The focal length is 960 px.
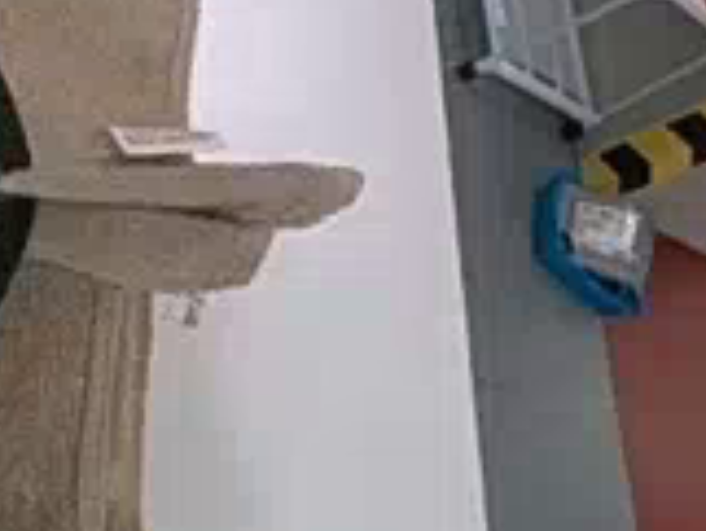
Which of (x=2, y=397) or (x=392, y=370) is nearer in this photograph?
(x=2, y=397)

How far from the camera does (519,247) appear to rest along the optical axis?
2.014 metres

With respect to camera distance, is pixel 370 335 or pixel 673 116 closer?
pixel 370 335

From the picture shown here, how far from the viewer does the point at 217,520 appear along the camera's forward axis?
313 mm

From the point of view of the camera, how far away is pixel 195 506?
309 millimetres

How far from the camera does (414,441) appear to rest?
388 mm

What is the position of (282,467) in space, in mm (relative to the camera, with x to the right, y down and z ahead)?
(-24, 69, 338)

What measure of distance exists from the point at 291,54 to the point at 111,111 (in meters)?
0.106

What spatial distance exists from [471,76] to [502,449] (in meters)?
0.799

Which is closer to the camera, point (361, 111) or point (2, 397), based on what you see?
point (2, 397)

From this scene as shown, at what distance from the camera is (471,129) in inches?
79.51

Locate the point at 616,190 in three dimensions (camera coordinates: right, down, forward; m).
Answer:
(0.627, -0.181, 2.267)

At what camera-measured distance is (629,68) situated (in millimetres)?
2220

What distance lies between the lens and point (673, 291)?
249.2 centimetres

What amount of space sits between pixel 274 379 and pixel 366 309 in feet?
0.198

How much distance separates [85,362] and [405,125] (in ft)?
0.707

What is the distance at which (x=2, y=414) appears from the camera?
0.270m
